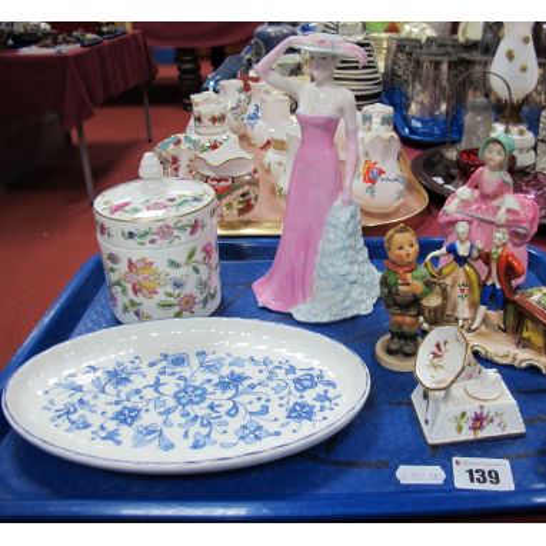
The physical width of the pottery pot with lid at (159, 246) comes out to 97 mm.
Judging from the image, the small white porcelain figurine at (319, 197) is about 251 mm long.
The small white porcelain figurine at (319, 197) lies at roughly 807 mm from the camera.
